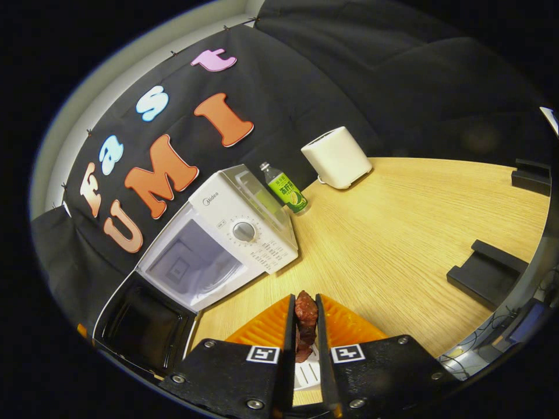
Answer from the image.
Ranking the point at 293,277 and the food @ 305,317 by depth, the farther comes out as the point at 293,277.
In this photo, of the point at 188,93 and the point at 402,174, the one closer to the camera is the point at 402,174.
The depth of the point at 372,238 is 271 millimeters.
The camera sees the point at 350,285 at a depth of 225 millimeters.
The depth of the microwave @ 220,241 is 363 millimeters.
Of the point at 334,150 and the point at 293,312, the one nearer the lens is the point at 293,312.
